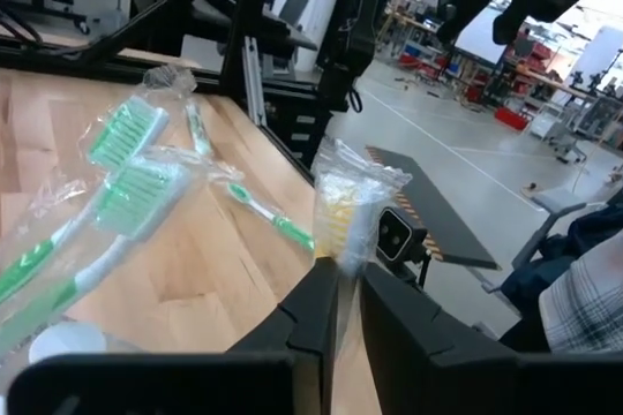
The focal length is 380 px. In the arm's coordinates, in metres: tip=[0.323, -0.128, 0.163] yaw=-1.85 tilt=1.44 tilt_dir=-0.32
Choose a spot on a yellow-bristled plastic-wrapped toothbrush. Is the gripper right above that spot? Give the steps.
Yellow-bristled plastic-wrapped toothbrush: at (347, 219)
Spot straight below the gripper: (348, 276)
Error right in the image ≈ -0.005 m
Error up in the image ≈ 0.007 m
Image right, in the arm's axes = (cos(yaw), sin(yaw)) = (cos(-1.85), sin(-1.85)) = (-0.276, -0.961)
Image up, in the arm's axes = (-sin(yaw), cos(yaw)) = (0.961, -0.276)
Move = error right × image right + error up × image up = -0.005 × (-0.276, -0.961) + 0.007 × (0.961, -0.276) = (0.008, 0.003) m
Target = tip + move = (0.323, -0.128) + (0.008, 0.003) = (0.331, -0.125) m
Distance to move = √(0.008² + 0.003²) = 0.009 m
Lined up (within 0.02 m)? 0.009 < 0.02, so yes
